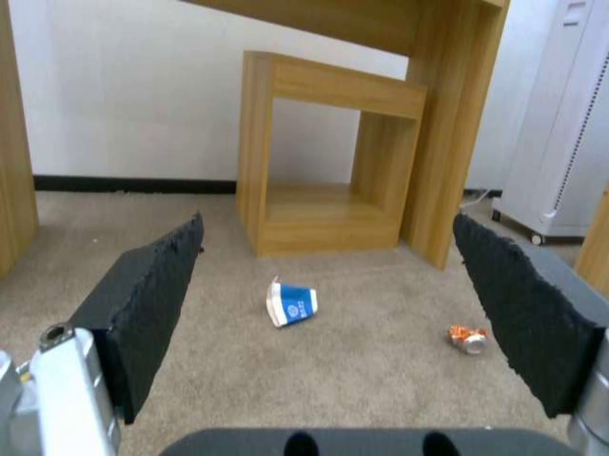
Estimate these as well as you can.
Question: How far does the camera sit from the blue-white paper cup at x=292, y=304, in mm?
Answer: 757

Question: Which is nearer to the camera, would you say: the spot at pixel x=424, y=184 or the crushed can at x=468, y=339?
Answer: crushed can at x=468, y=339

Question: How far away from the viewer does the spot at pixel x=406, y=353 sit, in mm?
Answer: 742

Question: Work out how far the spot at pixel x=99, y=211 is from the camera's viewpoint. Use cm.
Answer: 106.8

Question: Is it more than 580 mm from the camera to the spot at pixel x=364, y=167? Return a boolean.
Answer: true

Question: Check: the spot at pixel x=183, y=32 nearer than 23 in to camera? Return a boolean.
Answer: false

